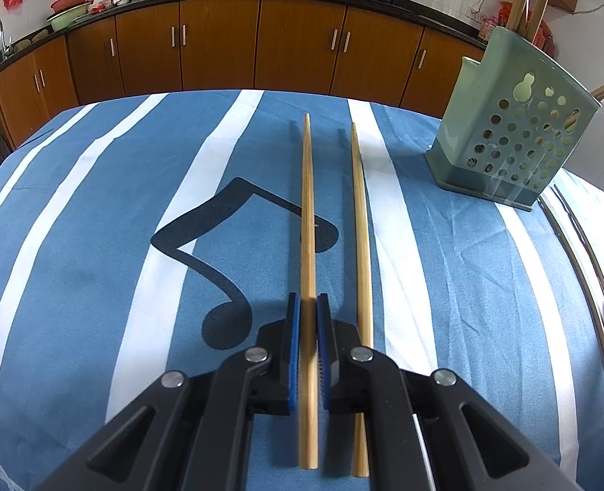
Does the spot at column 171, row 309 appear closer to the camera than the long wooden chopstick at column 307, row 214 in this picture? Yes.
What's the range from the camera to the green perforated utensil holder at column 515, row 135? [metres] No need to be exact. 0.15 m from the camera.
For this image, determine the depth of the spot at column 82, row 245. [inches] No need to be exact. It's 5 in away.
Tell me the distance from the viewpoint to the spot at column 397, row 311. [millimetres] Roughly 131 mm from the viewpoint.
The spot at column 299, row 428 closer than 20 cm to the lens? Yes.
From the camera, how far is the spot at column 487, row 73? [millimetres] The spot at column 487, row 73 sits about 123 mm away.
